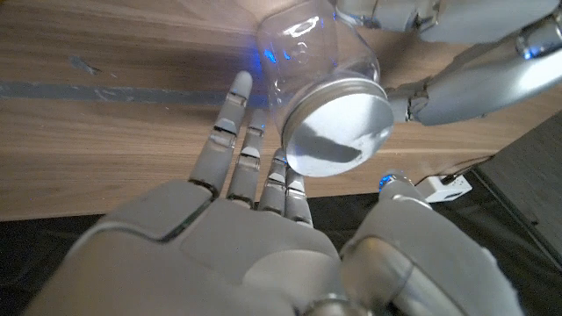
- So how far away from us is the surface at <207, 65> in this picture (cm)? Leave out the unit.
= 20.3
- How much distance lies between the surface at <59, 128> and the surface at <140, 132>, point to point (cm)? Leave out the unit.
= 8.4
- Could you estimate how far the surface at <193, 224> is from the camera (cm)? Leave out the unit.
= 6.0
- Which one is deeper in the image, the surface at <83, 200> or the surface at <59, 128>?
= surface at <83, 200>
- Depth difference? the surface at <140, 132> vs. the surface at <219, 75>. Give it in cm. Leave out the unit.
= 3.6
- Estimate the camera's range to the surface at <428, 150>. Give it in cm. Leave out the unit.
= 38.1
